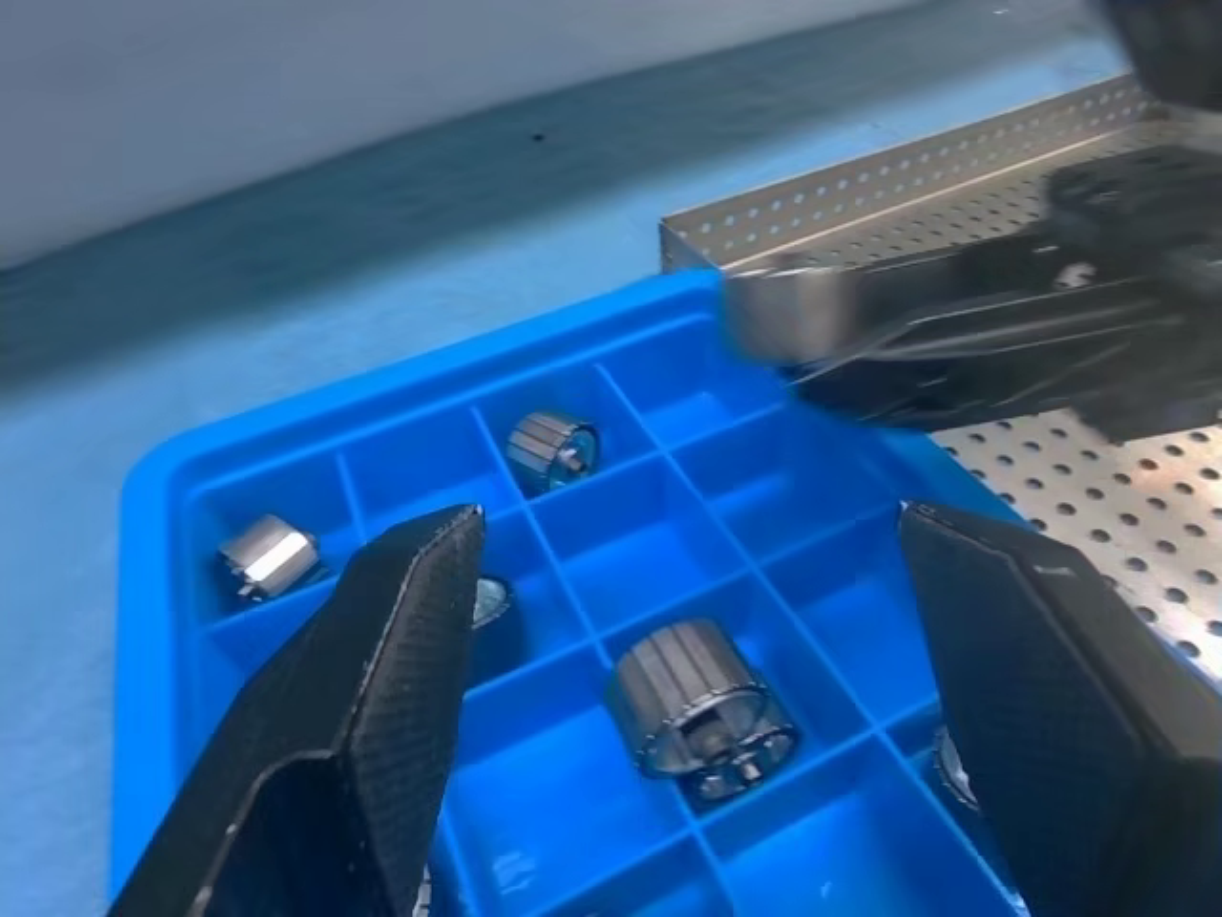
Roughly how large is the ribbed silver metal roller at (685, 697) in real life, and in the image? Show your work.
True span: about 3.4 cm
Edges: (653, 632), (718, 762)
Span in pixels = sqrt((718 - 653)^2 + (762 - 632)^2) = 145 px
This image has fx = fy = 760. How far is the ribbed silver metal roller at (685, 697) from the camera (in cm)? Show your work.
Depth = focal length * true span / span in pixels = 760 * 3.4 / 145 = 17.8 cm
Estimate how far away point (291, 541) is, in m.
0.24
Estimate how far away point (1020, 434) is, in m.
0.30
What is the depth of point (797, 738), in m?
0.19
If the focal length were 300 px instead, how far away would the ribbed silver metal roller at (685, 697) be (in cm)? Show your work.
Depth = focal length * true span / span in pixels = 300 * 3.4 / 145 = 7.0 cm
